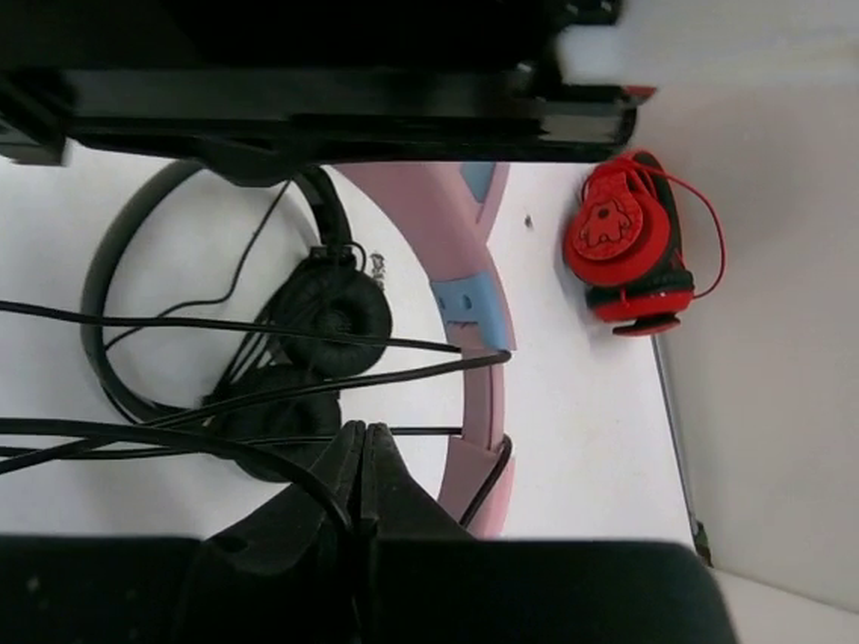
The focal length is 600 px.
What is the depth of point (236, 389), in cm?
32.8
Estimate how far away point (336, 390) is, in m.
0.351
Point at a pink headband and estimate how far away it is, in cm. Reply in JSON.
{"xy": [443, 204], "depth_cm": 15.0}
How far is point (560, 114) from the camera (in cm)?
6.9
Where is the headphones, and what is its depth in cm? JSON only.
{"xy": [622, 242], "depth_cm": 47.8}
